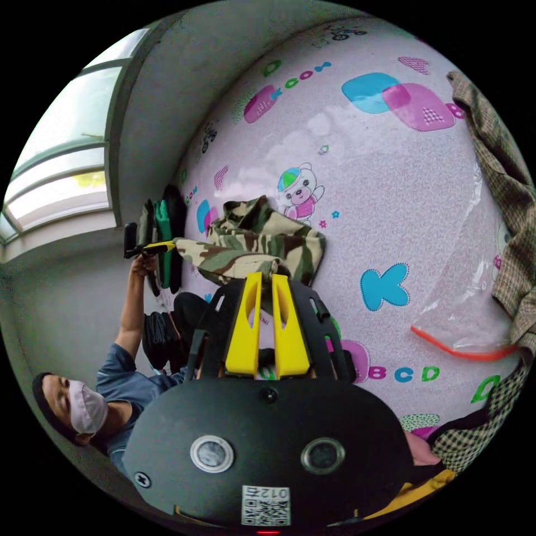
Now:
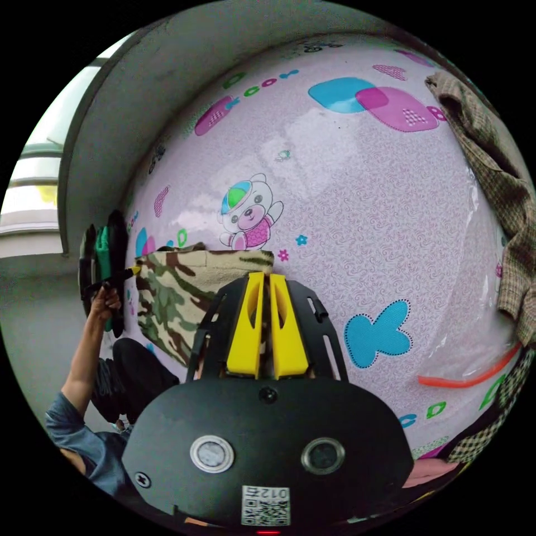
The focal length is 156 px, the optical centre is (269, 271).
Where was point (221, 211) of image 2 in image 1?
[277, 189]
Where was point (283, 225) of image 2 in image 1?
[324, 203]
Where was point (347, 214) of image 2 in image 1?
[367, 197]
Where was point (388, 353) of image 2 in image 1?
[391, 302]
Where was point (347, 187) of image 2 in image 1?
[369, 178]
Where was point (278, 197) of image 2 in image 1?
[321, 183]
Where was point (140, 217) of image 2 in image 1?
[200, 191]
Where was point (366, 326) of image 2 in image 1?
[375, 278]
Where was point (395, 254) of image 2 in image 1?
[399, 229]
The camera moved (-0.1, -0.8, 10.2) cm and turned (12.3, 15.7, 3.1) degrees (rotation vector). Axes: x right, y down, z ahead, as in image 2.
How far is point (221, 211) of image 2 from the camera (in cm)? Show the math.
Match in image 1: (277, 189)
Lens distortion: too large to triangulate
Depth by eye: about 24.5 cm
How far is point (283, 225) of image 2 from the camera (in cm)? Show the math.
Match in image 1: (324, 203)
Lens distortion: too large to triangulate
Depth by eye: about 19.7 cm
